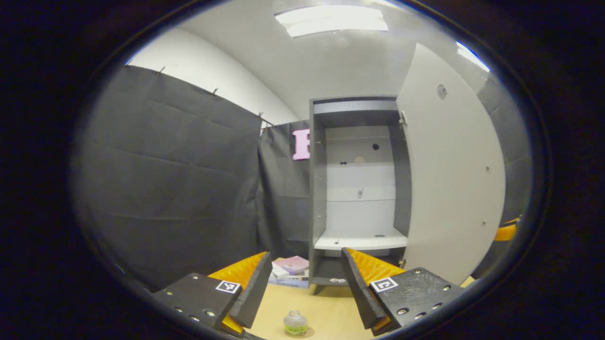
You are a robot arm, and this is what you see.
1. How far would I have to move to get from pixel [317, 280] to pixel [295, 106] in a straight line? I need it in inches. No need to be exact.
approximately 129 inches
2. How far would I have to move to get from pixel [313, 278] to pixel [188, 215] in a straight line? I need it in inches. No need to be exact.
approximately 34 inches
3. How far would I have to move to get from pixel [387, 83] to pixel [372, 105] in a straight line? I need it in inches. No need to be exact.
approximately 89 inches
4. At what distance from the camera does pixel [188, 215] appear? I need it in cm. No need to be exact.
approximately 75 centimeters
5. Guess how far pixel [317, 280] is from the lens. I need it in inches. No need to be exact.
approximately 20 inches
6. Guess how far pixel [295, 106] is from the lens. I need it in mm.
approximately 2971 millimeters
